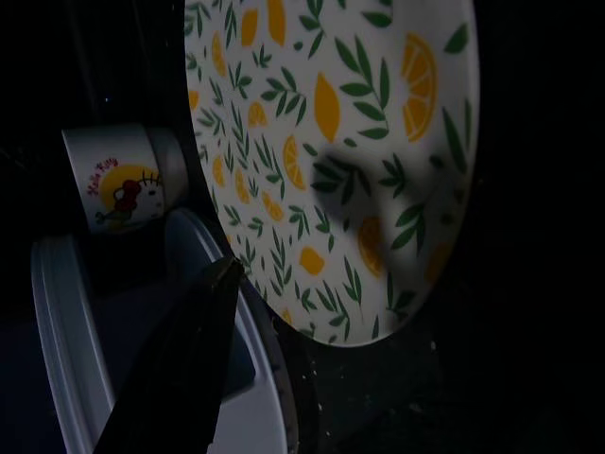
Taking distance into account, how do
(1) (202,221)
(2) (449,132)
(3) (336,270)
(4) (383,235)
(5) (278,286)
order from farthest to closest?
(1) (202,221) → (5) (278,286) → (3) (336,270) → (4) (383,235) → (2) (449,132)

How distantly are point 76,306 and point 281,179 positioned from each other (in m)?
0.14

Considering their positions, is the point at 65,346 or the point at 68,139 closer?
the point at 65,346

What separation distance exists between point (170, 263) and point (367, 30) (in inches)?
11.37

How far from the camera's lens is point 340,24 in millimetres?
121

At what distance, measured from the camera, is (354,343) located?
0.500 ft

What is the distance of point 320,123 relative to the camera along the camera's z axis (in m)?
0.15

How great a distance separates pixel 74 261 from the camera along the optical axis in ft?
0.80

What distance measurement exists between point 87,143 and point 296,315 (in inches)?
8.02

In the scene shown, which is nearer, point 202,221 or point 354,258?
point 354,258

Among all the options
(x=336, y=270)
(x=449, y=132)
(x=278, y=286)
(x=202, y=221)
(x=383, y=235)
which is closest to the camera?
(x=449, y=132)

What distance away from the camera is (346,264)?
154mm

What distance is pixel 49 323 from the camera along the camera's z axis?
0.679ft

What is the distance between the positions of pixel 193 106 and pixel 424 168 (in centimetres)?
18.0

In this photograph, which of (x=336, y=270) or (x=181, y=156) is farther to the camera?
(x=181, y=156)

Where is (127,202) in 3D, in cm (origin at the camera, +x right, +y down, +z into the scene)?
(-13.8, -1.6, 29.9)

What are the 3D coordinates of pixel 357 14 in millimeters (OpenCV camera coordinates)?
(16, -62, 113)

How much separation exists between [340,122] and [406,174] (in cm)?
3.8

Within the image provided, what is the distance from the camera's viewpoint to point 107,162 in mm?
283

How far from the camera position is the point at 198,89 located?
228 millimetres

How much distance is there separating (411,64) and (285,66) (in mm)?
73

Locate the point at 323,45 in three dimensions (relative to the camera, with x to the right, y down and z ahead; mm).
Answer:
(7, -61, 132)

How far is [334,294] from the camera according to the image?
0.17 m
